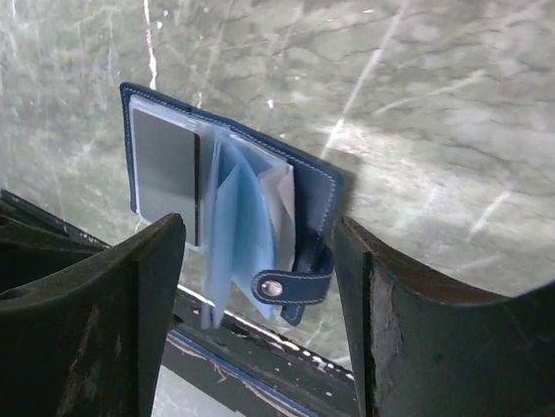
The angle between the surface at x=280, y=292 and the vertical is 44°.
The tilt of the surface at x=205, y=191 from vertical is 88°.
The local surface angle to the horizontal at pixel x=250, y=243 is 22°.
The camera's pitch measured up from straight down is 42°.
